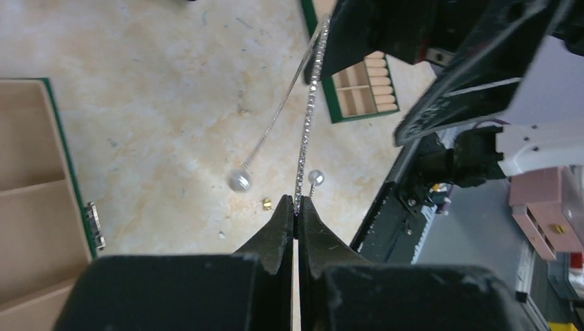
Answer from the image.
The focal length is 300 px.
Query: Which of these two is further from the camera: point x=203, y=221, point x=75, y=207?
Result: point x=203, y=221
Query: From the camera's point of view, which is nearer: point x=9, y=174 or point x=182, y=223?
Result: point x=9, y=174
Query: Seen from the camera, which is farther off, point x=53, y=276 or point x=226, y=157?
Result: point x=226, y=157
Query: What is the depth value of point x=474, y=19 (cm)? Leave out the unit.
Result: 18.5
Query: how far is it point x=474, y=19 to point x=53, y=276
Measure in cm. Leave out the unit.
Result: 36.4
